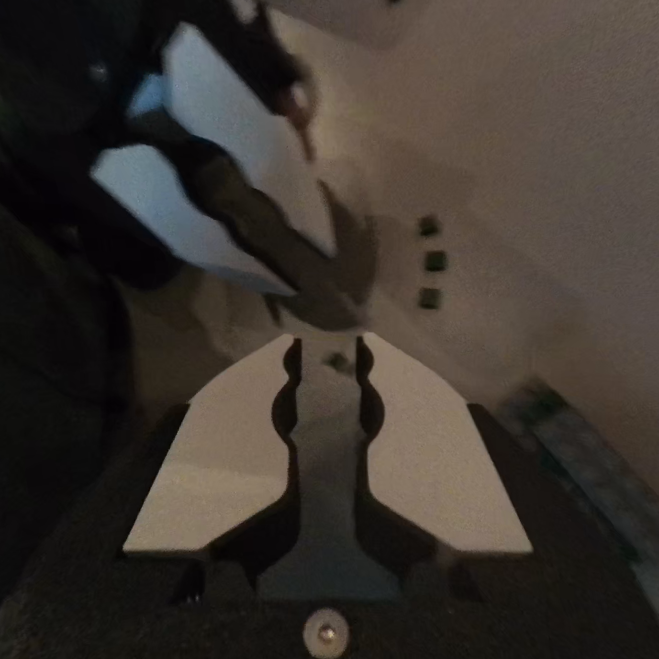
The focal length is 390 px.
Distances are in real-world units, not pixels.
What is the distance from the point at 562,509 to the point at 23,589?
8.9cm

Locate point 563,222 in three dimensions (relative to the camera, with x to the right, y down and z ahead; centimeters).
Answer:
(9.5, -4.1, 16.2)

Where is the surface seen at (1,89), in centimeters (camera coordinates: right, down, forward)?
(-12.2, -8.7, 15.2)

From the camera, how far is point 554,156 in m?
0.17

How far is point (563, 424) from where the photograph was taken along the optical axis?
129 mm

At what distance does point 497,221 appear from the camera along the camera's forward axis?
0.576 feet

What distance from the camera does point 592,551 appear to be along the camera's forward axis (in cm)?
6.0

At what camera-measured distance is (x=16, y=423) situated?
0.20m

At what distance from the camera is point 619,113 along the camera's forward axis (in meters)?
0.17

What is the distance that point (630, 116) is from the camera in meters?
0.16

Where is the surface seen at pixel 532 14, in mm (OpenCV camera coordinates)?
(96, -145, 198)

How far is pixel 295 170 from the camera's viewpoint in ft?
0.52

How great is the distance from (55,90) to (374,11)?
0.19 meters

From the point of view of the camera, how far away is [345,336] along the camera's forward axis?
195 millimetres

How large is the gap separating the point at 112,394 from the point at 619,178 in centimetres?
30.4
